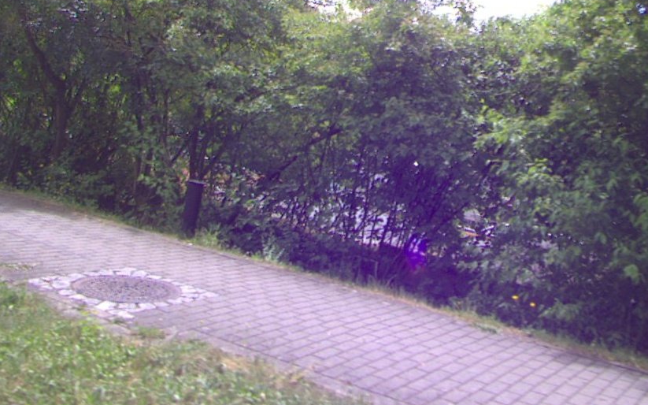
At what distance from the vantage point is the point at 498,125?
270 inches

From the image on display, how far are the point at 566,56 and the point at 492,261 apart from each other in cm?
207

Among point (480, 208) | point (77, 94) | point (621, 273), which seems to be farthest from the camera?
point (77, 94)

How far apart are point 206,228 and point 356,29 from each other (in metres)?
3.77

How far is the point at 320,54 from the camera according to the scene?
8.87m

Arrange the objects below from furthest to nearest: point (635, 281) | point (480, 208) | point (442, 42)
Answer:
point (480, 208) > point (442, 42) > point (635, 281)

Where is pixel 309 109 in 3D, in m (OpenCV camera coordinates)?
(-0.15, -0.97, 8.43)

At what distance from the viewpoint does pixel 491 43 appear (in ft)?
27.2

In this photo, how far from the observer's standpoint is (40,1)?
963 centimetres

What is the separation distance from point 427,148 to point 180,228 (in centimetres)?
298

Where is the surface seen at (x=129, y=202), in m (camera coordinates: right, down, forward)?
(-3.10, -0.03, 12.91)

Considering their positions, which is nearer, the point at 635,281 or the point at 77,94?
the point at 635,281

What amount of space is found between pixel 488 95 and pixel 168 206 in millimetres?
4310

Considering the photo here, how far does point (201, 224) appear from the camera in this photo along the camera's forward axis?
33.5ft

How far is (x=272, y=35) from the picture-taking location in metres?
11.4

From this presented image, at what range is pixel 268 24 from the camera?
11855mm

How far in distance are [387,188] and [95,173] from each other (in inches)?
217

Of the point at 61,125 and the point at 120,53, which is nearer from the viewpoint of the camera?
the point at 120,53

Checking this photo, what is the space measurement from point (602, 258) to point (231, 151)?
196 inches

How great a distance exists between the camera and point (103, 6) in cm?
1123

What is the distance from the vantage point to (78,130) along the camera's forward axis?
12.0 metres

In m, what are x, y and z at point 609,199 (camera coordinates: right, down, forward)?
(2.21, -0.01, 5.90)

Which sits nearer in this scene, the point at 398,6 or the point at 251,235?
the point at 398,6
